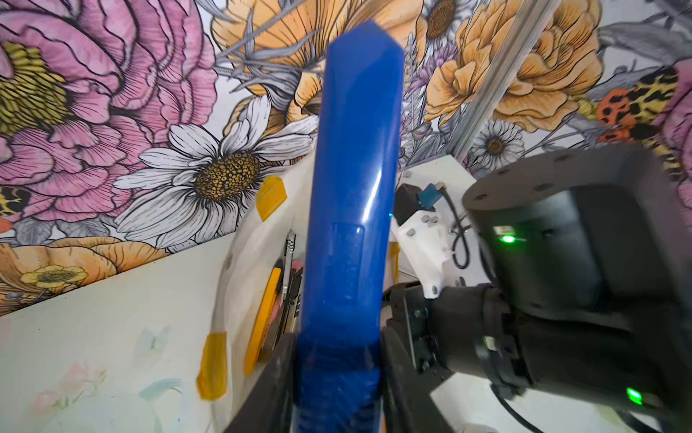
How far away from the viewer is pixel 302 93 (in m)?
0.346

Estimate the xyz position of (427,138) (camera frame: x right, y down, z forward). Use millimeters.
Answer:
(218, -163, 595)

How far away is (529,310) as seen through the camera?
133 millimetres

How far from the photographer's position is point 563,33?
0.427m

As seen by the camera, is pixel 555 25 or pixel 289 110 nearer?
pixel 289 110

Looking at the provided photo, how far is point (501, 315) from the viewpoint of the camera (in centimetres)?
15.1

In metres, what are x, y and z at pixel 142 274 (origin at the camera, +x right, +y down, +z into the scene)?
(-0.331, 0.102, 0.410)

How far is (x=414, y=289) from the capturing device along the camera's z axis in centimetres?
18.8

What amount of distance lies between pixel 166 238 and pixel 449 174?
0.619 m

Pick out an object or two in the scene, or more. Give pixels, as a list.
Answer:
- long blue plastic art knife (356, 169)

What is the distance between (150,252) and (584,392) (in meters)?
0.538

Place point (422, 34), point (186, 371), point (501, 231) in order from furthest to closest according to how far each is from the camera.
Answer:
point (422, 34)
point (186, 371)
point (501, 231)

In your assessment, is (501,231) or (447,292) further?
(447,292)

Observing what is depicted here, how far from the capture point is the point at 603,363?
0.117 m

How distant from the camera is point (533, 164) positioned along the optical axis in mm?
132

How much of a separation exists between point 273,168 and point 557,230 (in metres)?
0.380

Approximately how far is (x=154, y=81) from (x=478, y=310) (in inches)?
14.02

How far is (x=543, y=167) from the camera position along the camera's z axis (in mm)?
125
